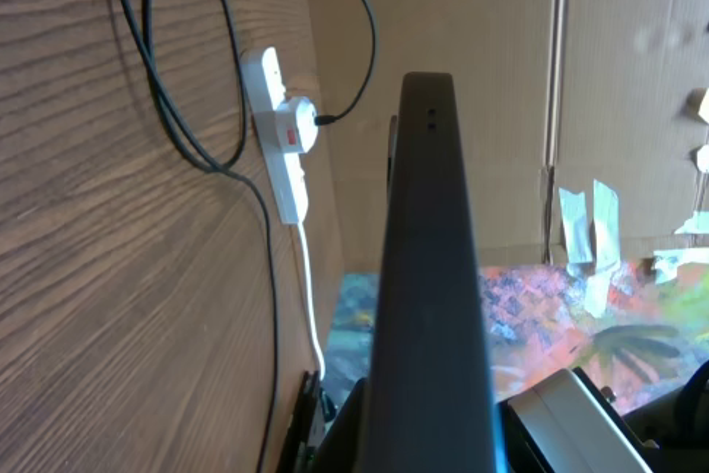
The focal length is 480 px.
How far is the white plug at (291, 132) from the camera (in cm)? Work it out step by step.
True span: about 6.2 cm
Endpoints: (260, 141), (315, 126)
Span in pixels = sqrt((315 - 260)^2 + (141 - 126)^2) = 57 px
Depth = focal length * true span / span in pixels = 480 * 6.2 / 57 = 52.2 cm
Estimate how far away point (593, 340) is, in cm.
117.8
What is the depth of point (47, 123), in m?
0.220
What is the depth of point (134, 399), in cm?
27.4
